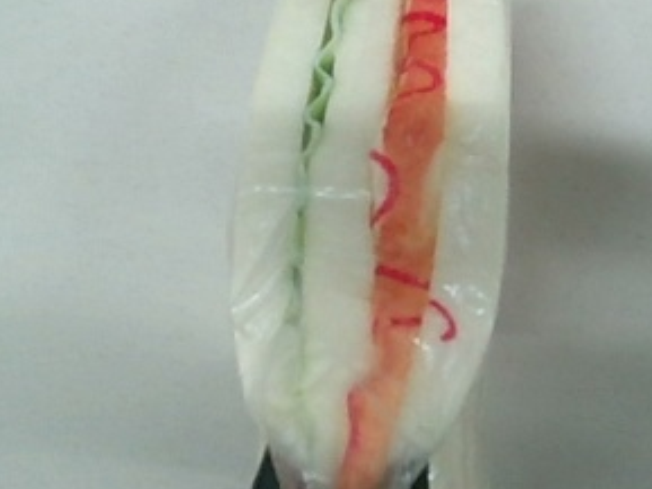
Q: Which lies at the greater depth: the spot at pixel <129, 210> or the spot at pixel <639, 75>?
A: the spot at pixel <129, 210>
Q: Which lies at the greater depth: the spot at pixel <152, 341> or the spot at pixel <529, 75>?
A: the spot at pixel <152, 341>
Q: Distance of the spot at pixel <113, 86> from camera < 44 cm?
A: yes
